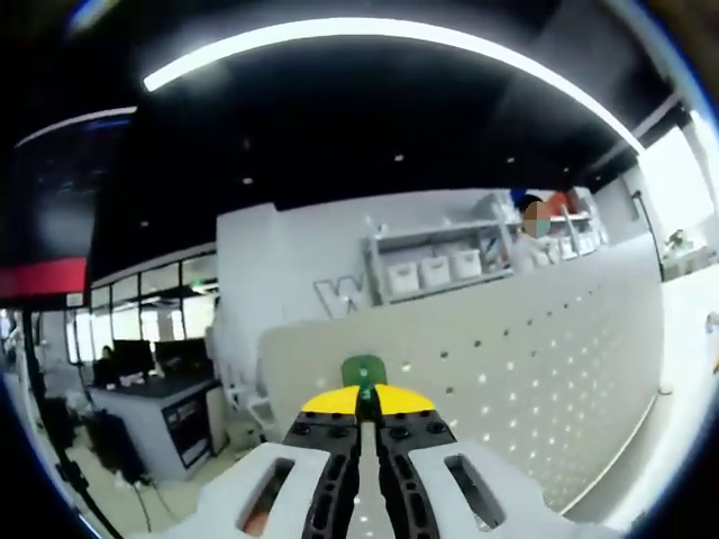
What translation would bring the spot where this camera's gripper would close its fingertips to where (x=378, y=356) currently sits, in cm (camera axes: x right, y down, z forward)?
(1.2, -0.1, 1.3)

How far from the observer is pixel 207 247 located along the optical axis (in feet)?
9.473

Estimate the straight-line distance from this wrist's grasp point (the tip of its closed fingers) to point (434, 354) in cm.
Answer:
4.9

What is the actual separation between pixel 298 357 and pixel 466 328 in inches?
4.26

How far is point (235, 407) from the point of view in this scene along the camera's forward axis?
168.0 centimetres

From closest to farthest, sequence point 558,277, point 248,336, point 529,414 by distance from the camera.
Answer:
point 529,414 → point 558,277 → point 248,336

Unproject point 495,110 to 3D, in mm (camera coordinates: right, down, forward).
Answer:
(1375, -1691, 1747)

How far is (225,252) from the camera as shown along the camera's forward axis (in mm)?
2355

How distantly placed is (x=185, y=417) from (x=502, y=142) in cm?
424.1

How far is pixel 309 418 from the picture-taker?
7.6 cm

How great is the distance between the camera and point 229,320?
7.085ft

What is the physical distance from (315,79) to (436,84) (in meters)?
1.012

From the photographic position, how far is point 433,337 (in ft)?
0.462

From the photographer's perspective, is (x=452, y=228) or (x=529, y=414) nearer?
(x=529, y=414)

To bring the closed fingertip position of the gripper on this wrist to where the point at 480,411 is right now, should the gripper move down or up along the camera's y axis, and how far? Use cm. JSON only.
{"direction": "down", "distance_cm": 4.6}

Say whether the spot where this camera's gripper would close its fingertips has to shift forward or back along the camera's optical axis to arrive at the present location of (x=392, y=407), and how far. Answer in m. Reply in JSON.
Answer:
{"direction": "back", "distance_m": 0.044}

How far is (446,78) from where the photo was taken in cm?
142.3

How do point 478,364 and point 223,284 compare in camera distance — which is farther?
point 223,284

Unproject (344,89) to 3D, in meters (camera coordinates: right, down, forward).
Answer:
(-0.146, -1.460, 1.467)

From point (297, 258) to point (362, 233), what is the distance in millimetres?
806

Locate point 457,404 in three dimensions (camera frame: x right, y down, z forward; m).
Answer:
(0.063, 0.087, 0.133)

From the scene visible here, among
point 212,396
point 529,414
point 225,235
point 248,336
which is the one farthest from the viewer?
point 225,235

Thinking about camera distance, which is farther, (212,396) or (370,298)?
(370,298)

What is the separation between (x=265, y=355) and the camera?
0.133 metres

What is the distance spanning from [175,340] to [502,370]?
3569 millimetres

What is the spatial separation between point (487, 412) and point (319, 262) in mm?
2578

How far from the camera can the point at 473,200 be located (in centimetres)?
302.6
